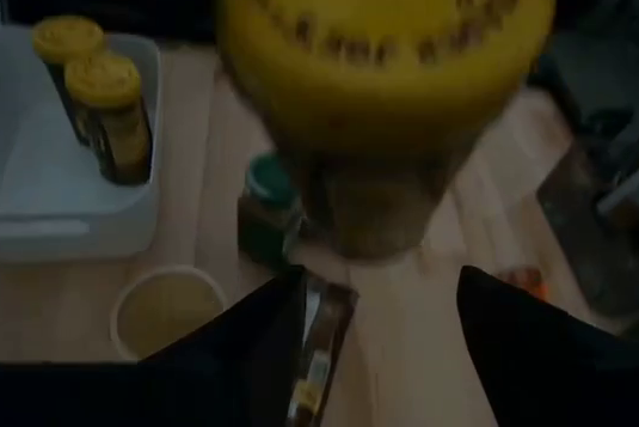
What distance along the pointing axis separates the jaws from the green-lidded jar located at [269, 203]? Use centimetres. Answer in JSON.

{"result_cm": 16.3}

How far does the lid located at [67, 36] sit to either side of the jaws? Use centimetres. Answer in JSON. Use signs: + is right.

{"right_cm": -23.0}

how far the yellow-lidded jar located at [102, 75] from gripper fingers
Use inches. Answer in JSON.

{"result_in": 11.2}

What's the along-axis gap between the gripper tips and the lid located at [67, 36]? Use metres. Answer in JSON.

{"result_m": 0.231}

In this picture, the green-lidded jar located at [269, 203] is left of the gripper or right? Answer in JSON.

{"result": "left"}

